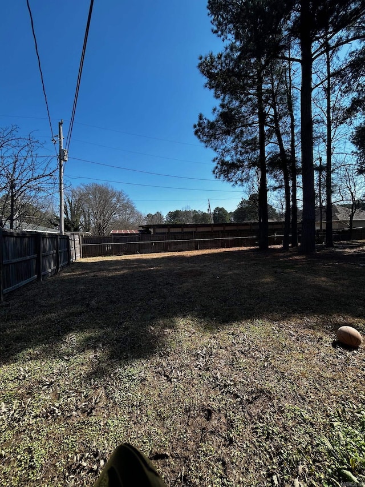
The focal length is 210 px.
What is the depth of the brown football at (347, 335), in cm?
213.7
